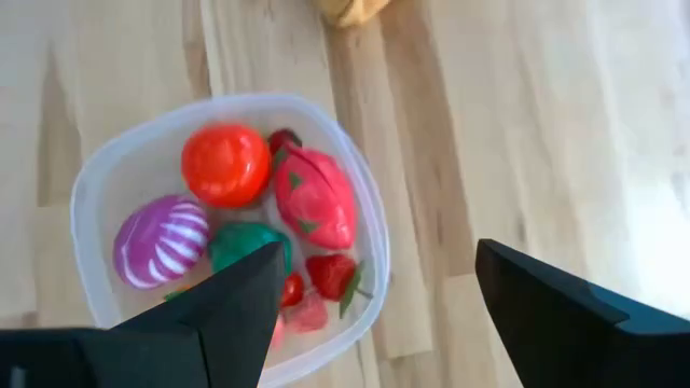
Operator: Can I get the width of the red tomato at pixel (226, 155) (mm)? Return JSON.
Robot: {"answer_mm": 49}
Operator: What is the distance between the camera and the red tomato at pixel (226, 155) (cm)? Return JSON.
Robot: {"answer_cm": 20}
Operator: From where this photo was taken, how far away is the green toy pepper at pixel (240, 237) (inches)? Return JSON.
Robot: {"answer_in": 8}
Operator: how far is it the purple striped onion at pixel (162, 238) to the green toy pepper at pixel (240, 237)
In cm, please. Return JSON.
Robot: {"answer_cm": 4}
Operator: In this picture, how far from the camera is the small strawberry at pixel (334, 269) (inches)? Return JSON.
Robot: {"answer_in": 8}
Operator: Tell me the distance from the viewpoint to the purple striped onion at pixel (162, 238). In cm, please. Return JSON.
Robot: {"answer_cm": 19}
